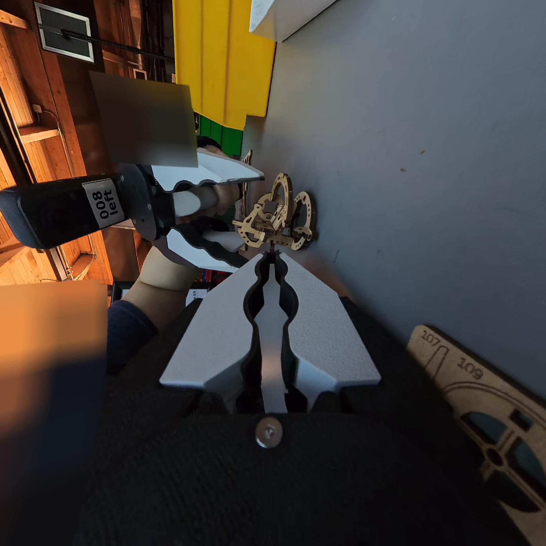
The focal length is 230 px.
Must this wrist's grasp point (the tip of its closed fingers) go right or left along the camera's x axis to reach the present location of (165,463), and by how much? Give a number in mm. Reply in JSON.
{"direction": "left", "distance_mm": 20}

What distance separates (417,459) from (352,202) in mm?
98

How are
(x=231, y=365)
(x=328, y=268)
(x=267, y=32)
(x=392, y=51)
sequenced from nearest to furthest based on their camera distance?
(x=231, y=365) < (x=392, y=51) < (x=328, y=268) < (x=267, y=32)

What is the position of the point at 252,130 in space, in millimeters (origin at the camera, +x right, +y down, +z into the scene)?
(-34, -238, 384)

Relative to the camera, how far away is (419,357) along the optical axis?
2.82 inches

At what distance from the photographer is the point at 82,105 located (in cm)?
384.6

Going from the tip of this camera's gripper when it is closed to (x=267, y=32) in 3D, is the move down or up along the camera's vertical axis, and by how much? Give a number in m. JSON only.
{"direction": "up", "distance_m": 0.200}

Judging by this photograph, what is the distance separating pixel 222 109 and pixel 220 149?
5.0 centimetres

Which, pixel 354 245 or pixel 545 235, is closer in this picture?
pixel 545 235

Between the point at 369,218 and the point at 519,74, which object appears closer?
the point at 519,74

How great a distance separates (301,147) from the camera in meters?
0.176

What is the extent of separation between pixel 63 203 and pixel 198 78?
7.54 inches

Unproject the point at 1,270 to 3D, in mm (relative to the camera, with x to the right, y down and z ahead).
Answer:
(-3286, -26, 2773)

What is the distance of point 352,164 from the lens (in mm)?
113

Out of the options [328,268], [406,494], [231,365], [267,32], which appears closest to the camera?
[406,494]

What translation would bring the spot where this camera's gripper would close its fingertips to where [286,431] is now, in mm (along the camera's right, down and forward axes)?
(5, 48, -103)

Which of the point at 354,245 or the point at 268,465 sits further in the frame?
the point at 354,245

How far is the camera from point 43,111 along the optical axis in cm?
366.0

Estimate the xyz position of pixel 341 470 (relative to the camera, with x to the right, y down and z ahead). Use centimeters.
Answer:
(1.3, 3.8, 4.5)

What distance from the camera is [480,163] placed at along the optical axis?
0.060 m

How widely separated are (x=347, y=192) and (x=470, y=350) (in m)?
0.085

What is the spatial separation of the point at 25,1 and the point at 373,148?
18.296 feet

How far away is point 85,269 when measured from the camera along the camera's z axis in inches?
187.59

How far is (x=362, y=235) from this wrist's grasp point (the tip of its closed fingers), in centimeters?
6.5

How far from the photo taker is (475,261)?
60mm

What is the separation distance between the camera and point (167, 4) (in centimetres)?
498.9

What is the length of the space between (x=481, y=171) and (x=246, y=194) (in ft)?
1.229
